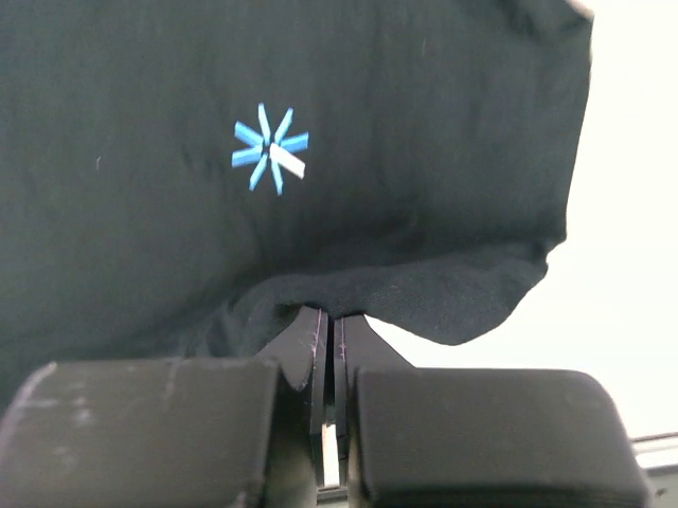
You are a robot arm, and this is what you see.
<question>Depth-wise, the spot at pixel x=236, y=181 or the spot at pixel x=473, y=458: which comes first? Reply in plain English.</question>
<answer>That's the spot at pixel x=473, y=458.</answer>
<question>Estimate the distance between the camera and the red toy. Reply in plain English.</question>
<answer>I can't tell, because I don't see any red toy.</answer>
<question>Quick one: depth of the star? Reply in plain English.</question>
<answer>That's 27.8 centimeters.</answer>
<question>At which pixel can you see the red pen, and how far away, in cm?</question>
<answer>I can't spot any red pen.</answer>
